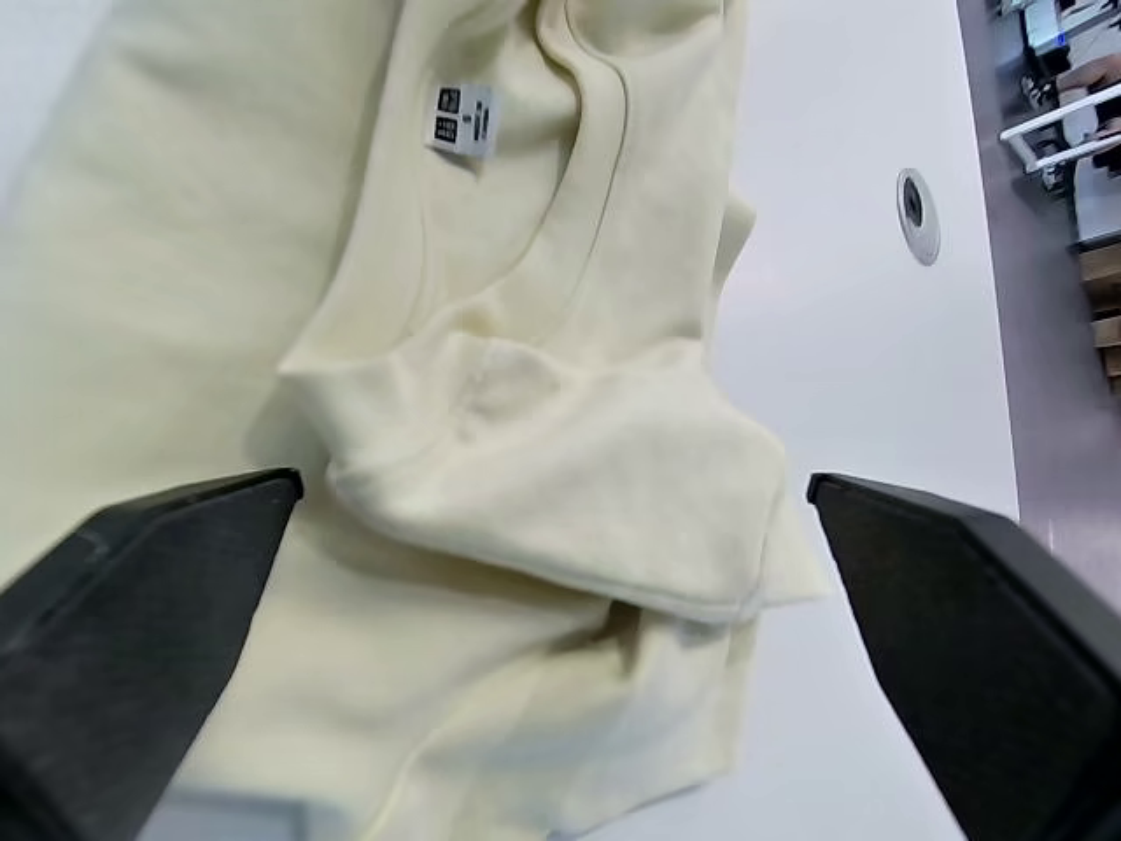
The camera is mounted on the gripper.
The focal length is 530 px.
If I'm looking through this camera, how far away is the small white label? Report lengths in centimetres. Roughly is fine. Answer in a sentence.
The camera is separated from the small white label by 13 cm.
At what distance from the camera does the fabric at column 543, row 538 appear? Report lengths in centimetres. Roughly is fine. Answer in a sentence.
The distance between the lens and the fabric at column 543, row 538 is 10 cm.
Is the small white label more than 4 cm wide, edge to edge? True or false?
false
